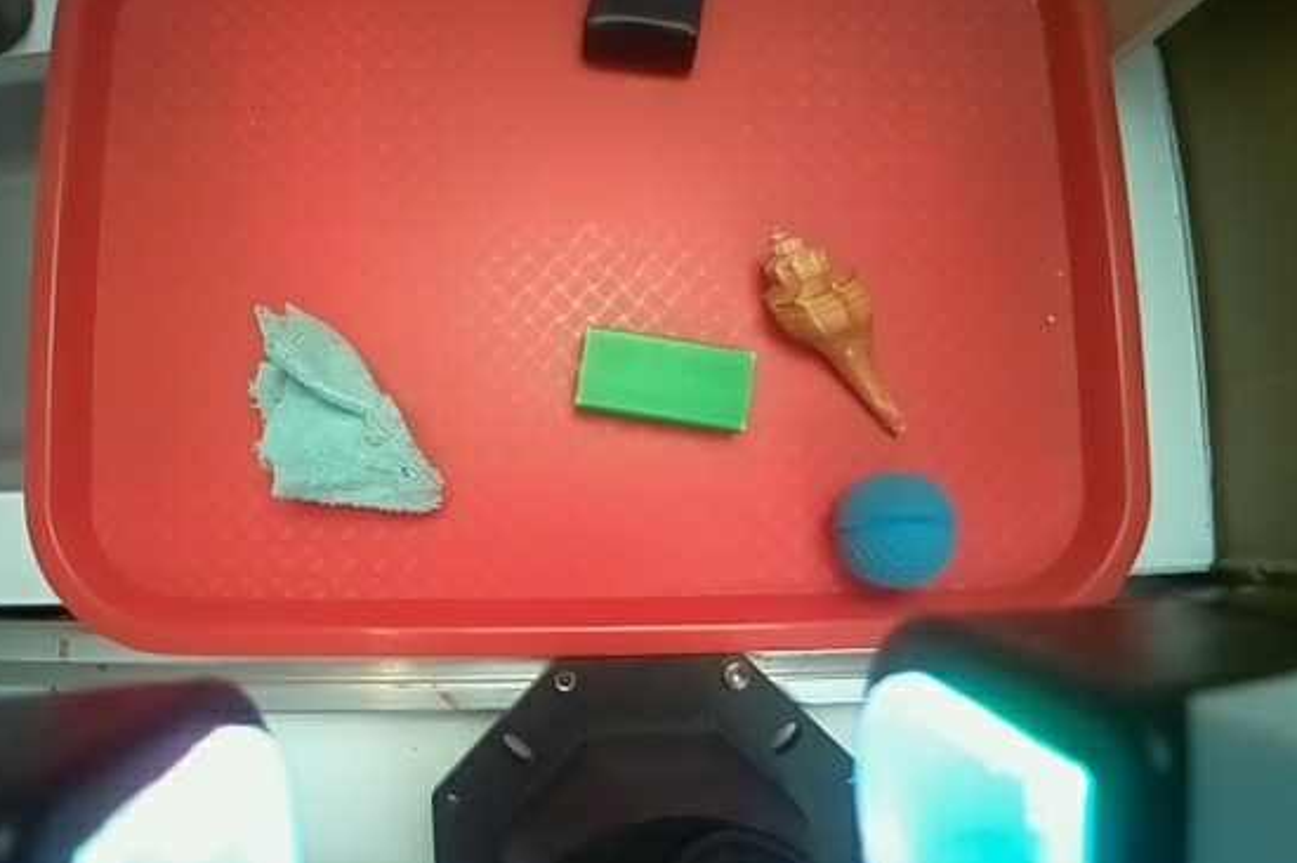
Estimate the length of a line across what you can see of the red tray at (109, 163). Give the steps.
Real span ≈ 41.0 cm
Opposite edges: (36, 267), (1130, 267)
Apparent span = 1130 - 36 = 1094 px
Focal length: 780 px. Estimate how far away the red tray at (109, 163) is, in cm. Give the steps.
Depth = focal length × real span / apparent span = 780 × 41.0 / 1094 = 29.2 cm
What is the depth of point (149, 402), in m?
0.28
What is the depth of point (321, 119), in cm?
29.1
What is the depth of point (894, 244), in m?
0.29
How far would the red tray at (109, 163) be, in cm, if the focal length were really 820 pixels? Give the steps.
Depth = focal length × real span / apparent span = 820 × 41.0 / 1094 = 30.7 cm
